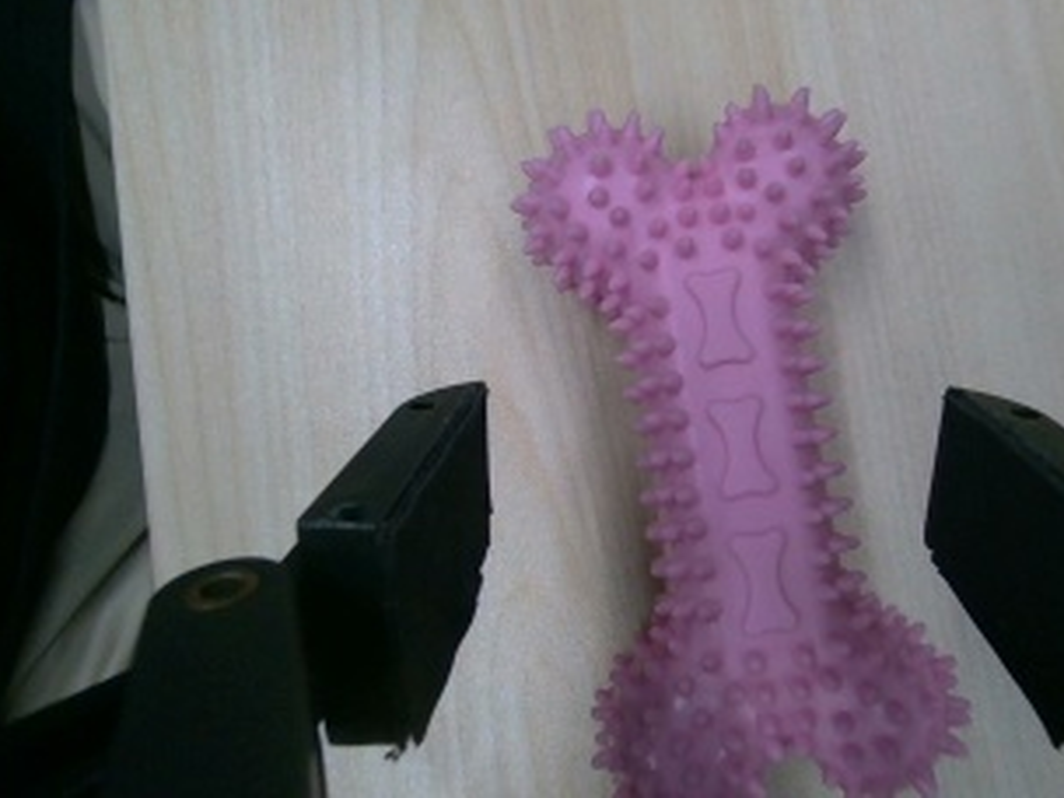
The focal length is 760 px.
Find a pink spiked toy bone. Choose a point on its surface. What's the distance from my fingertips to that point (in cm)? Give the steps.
Where the fingertips would meet: at (695, 422), depth: about 11.2 cm
Pink spiked toy bone: at (778, 666), depth: about 11.5 cm
Ahead = object depth - fingertip depth = 11.5 - 11.2 = 0.3 cm
Right of the fingertips: about 1.3 cm
Down from the fingertips: about 3.7 cm
Distance = sqrt(ahead^2 + right^2 + down^2) = sqrt(0.3^2 + 1.3^2 + 3.7^2) = 3.9 cm
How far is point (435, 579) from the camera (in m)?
0.078
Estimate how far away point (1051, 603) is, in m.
0.074
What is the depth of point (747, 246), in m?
0.123
